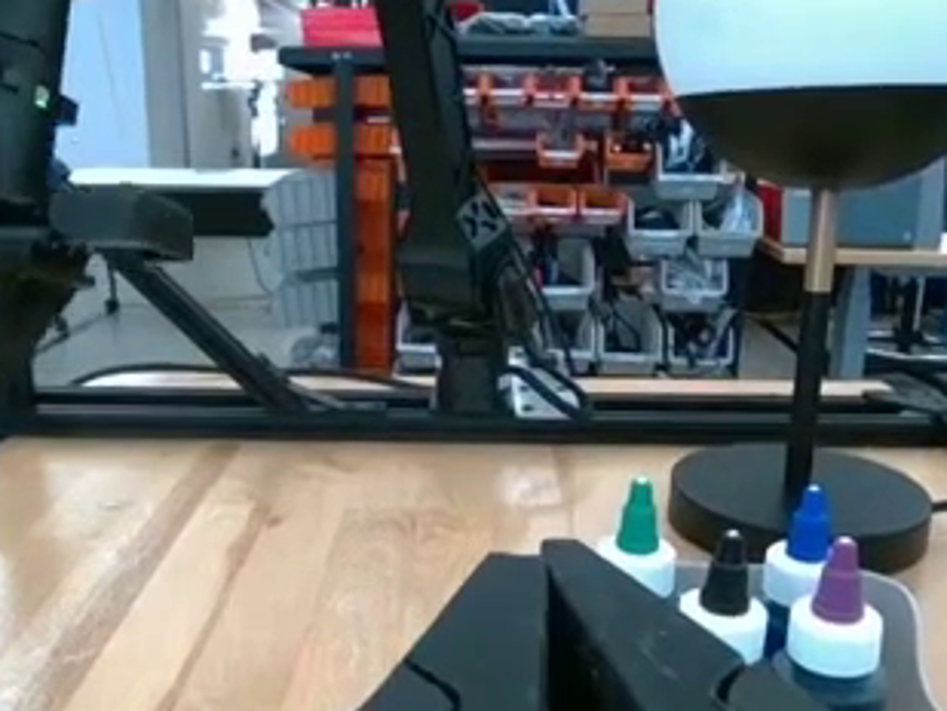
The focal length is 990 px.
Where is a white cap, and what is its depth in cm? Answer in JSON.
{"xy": [829, 648], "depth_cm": 30.0}
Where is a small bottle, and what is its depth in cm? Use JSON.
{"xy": [721, 599], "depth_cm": 30.8}
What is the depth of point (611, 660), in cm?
7.6
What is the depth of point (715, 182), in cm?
208.7
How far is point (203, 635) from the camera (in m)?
0.482
